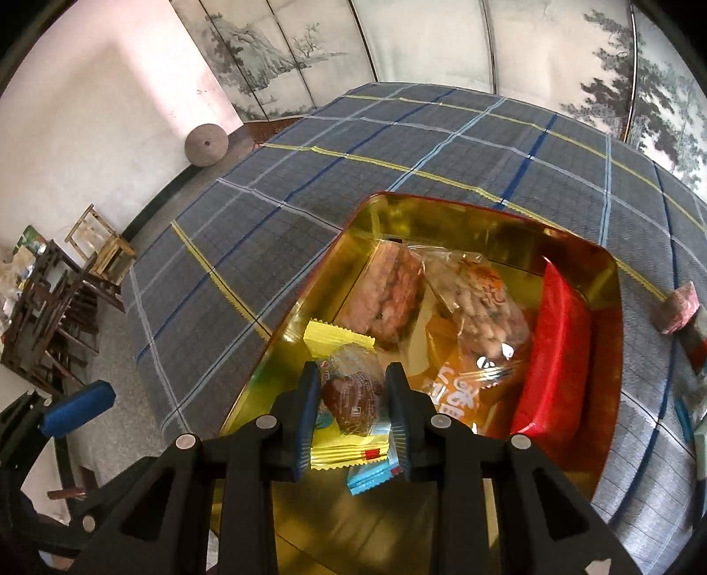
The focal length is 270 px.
distance from camera to the red toffee pack @ (552, 354), in cm? Roughly is fine.
around 11 cm

Distance between the red toffee pack @ (552, 354) and pixel (184, 221) please
(in cm) Roughly is fine.
around 48 cm

How much distance separates the camera from pixel (251, 325), in cm? Roughly is fine.
around 21 cm

what is distance of the yellow-wrapped cake @ (348, 389) to the camera
(in cm) Roughly is fine.
around 11 cm

depth of pixel (233, 399)
(in cm) Roughly is fine.
around 18 cm

